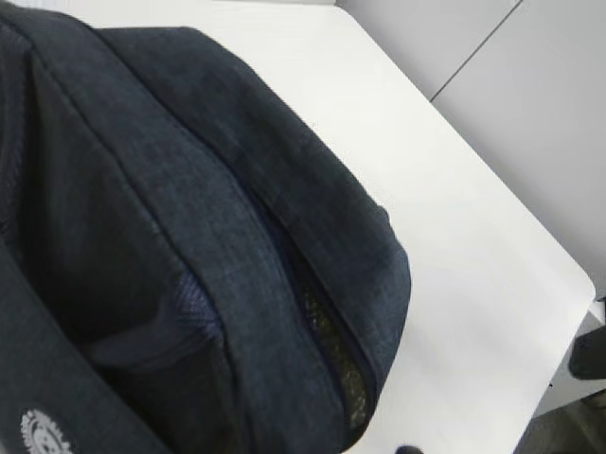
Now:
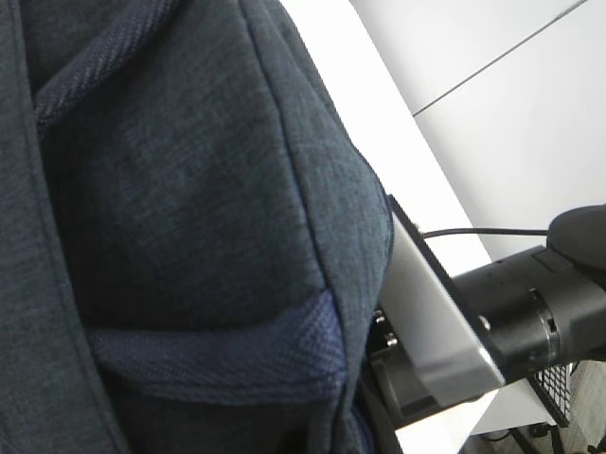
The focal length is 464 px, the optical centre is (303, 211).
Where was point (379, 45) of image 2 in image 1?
[386, 45]
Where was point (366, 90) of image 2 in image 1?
[382, 89]
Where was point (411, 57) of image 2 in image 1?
[419, 48]
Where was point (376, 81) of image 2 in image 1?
[390, 79]
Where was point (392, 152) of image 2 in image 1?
[418, 141]
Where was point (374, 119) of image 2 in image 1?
[395, 114]
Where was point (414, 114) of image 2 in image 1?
[431, 99]
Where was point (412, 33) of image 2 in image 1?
[414, 26]
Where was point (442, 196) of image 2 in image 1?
[478, 170]
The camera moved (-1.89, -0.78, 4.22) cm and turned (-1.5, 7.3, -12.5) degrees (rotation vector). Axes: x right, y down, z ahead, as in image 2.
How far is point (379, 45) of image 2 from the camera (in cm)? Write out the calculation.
Same point in image 1: (386, 45)
Lens distortion: small
Without the rotation = (386, 45) rotated by (1.5, -7.3, 12.5) degrees = (362, 50)
Disparity in x = 362 - 379 = -17 px
Pixels from centre = 362 - 303 = 59 px
Depth = (focal length * move right - pixels from centre * move ahead) / disparity = (464 * (-1.89) - 59 * 4.22) / (-17) = (-876.96 - 248.98) / (-17) = -1125.94 / (-17) = 66.2 cm
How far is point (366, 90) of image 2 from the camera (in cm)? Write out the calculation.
Same point in image 1: (382, 89)
Lens distortion: small
Without the rotation = (382, 89) rotated by (1.5, -7.3, 12.5) degrees = (348, 92)
Disparity in x = 348 - 366 = -18 px
Pixels from centre = 348 - 303 = 45 px
Depth = (focal length * move right - pixels from centre * move ahead) / disparity = (464 * (-1.89) - 45 * 4.22) / (-18) = (-876.96 - 189.9) / (-18) = -1066.86 / (-18) = 59.3 cm
